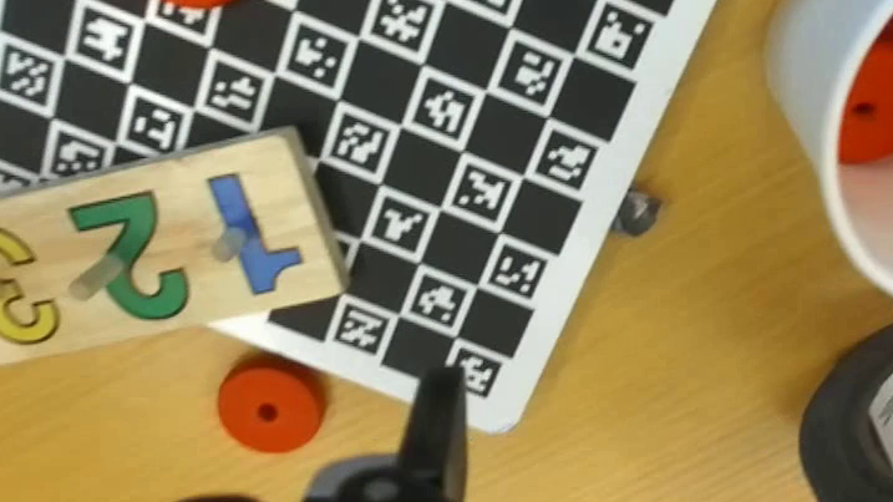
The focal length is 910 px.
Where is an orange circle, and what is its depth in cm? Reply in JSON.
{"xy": [269, 394], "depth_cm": 31.8}
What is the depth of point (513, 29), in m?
0.264
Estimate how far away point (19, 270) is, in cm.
28.4
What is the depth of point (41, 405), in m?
0.328
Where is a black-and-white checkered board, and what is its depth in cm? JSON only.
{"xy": [463, 26], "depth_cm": 26.4}
